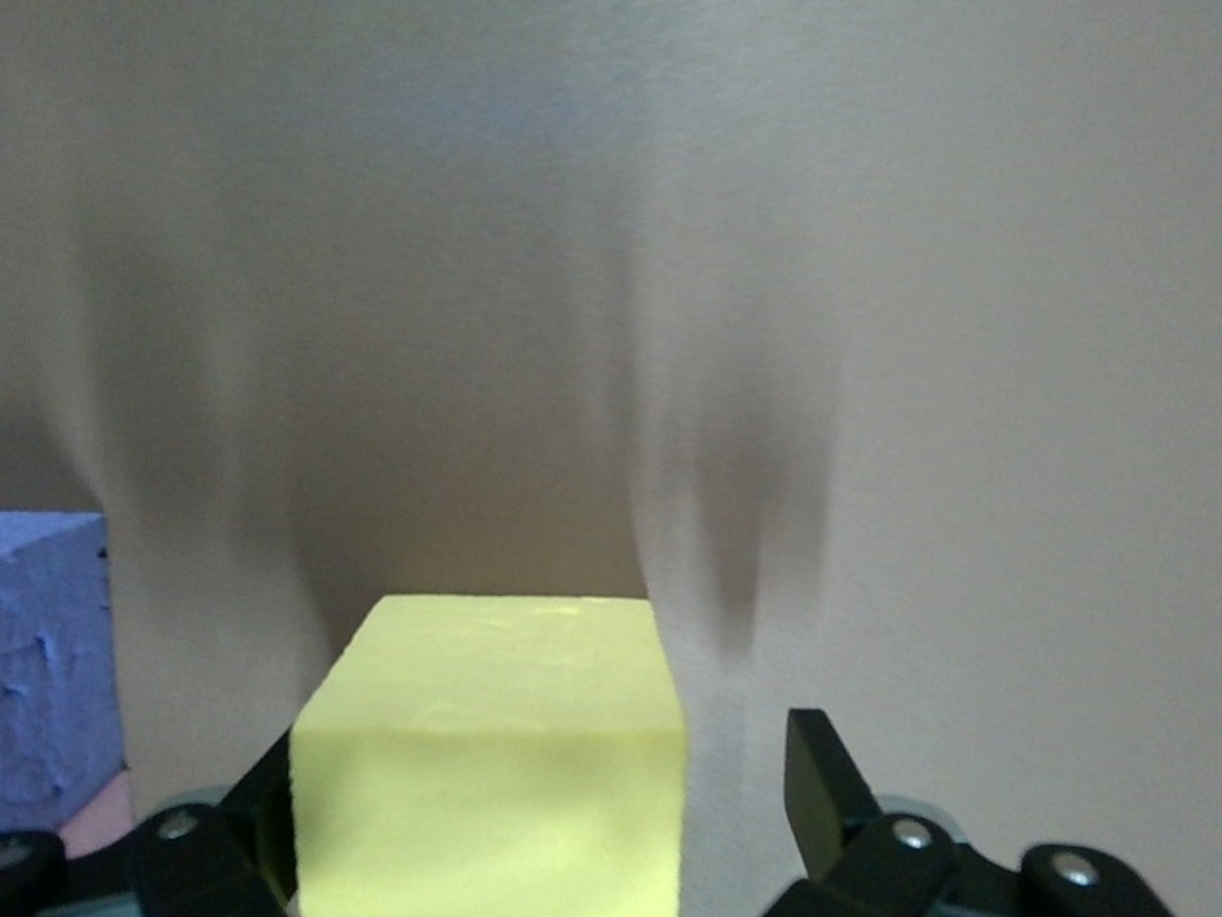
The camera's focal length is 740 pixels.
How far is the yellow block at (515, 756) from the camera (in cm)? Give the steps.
Physical size: about 5.8 cm
Edge pixels: (291, 756), (684, 756)
Apparent size = 684 - 291 = 393 px
Distance = focal length * physical size / apparent size = 740 * 5.8 / 393 = 10.9 cm
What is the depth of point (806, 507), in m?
0.169
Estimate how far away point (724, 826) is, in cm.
18.2
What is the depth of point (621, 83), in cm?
15.1
